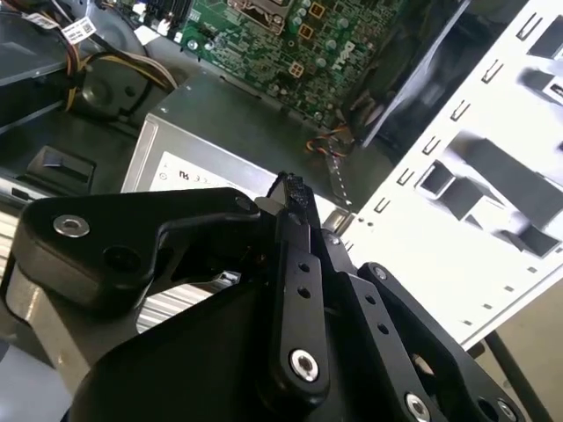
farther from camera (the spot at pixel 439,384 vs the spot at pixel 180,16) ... spot at pixel 180,16
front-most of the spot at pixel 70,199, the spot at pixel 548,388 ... spot at pixel 70,199
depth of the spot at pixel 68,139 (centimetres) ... 29.7
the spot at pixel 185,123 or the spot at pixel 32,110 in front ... spot at pixel 185,123
